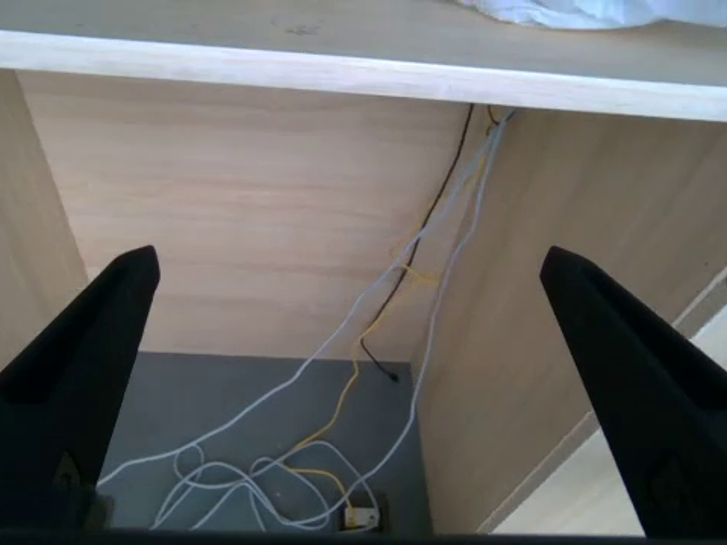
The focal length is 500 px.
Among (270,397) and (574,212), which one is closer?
(574,212)

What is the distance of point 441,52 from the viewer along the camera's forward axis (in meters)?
0.276

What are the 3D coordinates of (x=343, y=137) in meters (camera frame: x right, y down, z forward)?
(-0.033, -0.209, 0.796)

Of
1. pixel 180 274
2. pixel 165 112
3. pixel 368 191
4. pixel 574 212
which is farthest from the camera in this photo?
pixel 180 274

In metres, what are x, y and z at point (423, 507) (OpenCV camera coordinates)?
(0.120, 0.484, 1.034)

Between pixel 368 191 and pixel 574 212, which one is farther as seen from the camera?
pixel 368 191

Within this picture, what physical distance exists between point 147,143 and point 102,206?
0.540 feet

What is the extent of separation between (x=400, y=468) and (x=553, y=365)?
55.5 centimetres

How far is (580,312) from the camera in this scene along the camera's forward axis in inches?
4.70

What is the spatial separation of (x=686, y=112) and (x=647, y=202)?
211 millimetres

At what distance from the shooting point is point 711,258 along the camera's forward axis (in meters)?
0.427

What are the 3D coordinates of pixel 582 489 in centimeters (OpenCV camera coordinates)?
(27.8, 28.0, 66.8)

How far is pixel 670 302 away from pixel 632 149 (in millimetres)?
154

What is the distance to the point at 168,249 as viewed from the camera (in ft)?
3.086

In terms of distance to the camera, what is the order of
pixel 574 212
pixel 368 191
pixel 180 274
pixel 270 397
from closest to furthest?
1. pixel 574 212
2. pixel 368 191
3. pixel 180 274
4. pixel 270 397

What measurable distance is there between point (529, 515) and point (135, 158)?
0.800 m

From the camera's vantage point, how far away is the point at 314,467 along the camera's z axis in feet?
3.420

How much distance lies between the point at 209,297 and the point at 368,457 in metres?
0.480

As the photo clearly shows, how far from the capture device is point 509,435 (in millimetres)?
734

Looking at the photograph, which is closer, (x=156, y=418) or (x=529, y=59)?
(x=529, y=59)

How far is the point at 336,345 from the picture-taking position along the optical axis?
117.6 cm

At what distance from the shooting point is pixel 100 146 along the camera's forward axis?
30.28 inches

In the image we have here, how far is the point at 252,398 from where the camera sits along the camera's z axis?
43.69 inches
